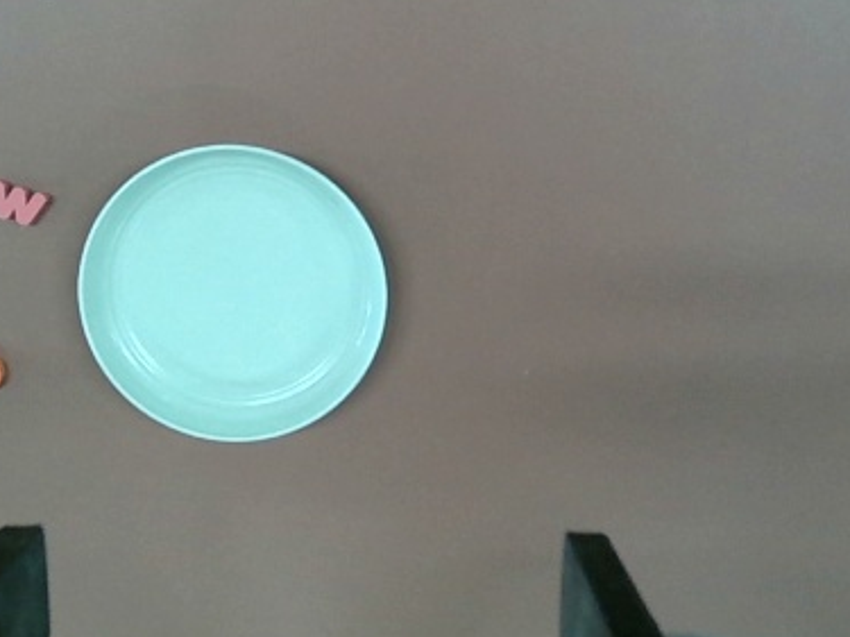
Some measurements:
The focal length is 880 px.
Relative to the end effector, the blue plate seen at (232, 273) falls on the left.
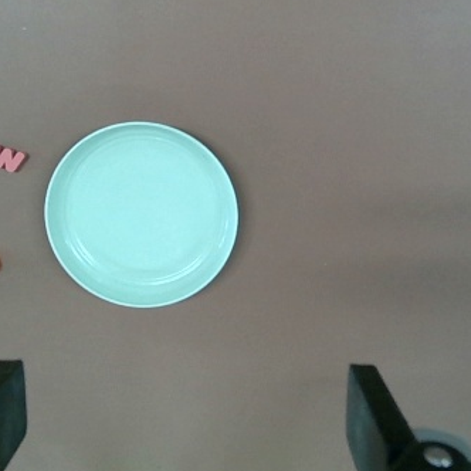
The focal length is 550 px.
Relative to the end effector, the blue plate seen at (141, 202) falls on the left.
